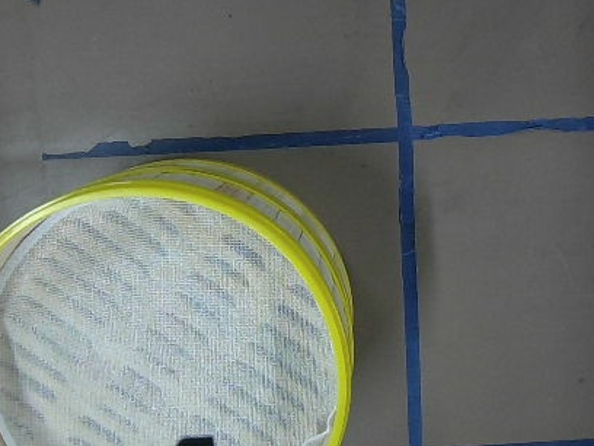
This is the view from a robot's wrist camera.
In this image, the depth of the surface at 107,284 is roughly 0.40 m.
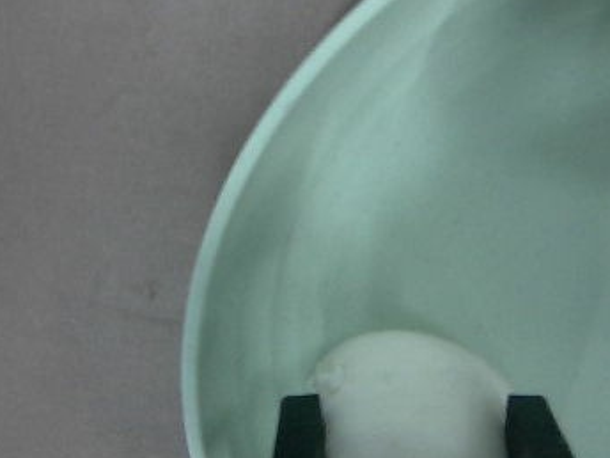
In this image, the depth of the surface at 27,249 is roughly 0.18 m.
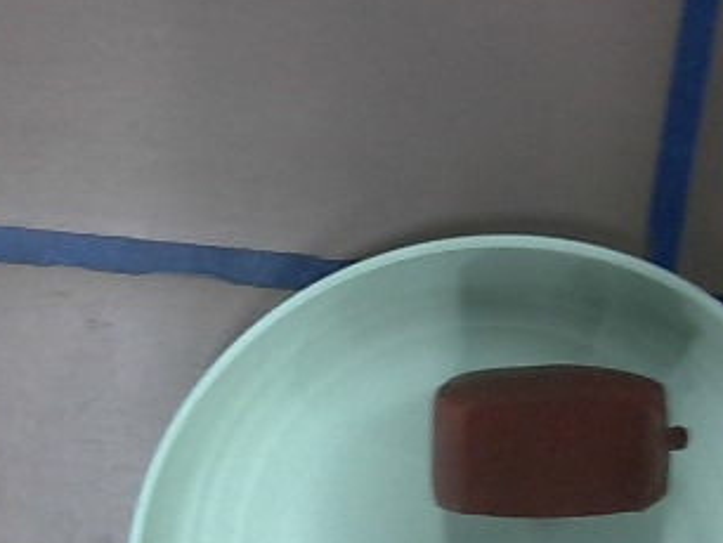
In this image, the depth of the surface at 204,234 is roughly 0.31 m.
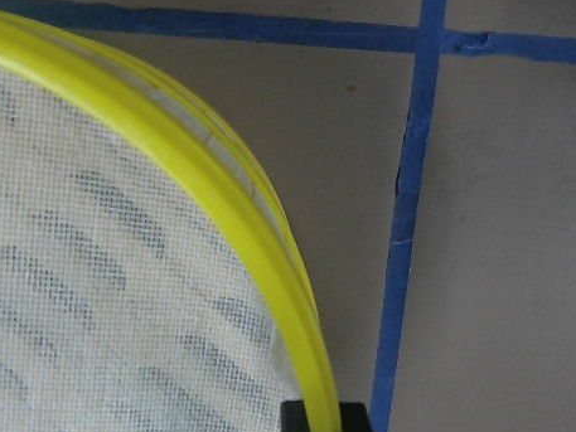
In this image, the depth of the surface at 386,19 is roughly 0.23 m.
